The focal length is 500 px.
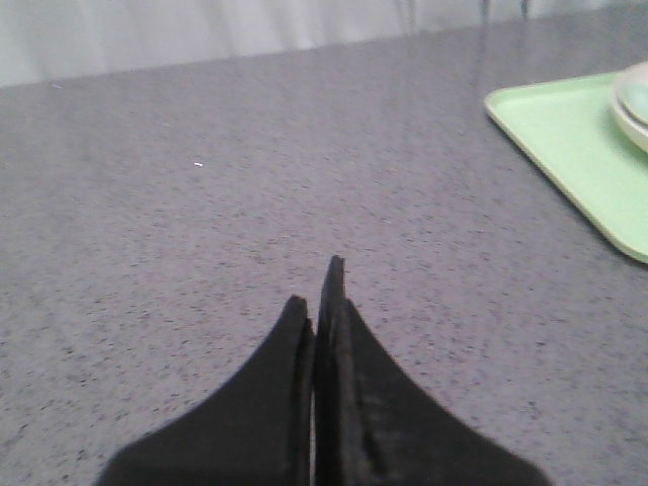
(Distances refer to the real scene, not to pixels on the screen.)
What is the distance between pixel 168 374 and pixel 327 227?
0.523 ft

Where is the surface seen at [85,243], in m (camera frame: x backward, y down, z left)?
(-0.401, 0.018, 0.192)

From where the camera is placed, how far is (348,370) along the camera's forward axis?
0.085 m

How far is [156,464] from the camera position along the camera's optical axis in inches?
2.22

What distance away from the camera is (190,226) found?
0.406 meters

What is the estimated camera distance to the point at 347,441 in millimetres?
71

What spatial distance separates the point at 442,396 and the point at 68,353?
0.227 metres

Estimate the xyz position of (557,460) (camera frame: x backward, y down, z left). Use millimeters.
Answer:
(-235, 112, -109)

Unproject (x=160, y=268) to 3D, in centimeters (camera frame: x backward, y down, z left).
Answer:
(-36.9, 3.6, 12.2)

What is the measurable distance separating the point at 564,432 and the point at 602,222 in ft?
0.543

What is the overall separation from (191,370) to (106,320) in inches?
3.12

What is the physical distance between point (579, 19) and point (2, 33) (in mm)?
784

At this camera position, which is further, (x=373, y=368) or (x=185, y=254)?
(x=185, y=254)

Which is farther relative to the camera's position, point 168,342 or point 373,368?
point 168,342

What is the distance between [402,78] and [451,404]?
17.19 inches

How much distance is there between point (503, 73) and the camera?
0.593 metres

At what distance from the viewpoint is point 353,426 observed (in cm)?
7.1

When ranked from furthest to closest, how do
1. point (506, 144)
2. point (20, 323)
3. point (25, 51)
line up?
point (25, 51) → point (506, 144) → point (20, 323)

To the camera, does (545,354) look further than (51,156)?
No

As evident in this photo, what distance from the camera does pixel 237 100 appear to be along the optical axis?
597 millimetres

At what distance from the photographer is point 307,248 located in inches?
14.64

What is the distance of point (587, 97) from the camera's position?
1.698ft

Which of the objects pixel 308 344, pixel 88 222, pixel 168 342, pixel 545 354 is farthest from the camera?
pixel 88 222
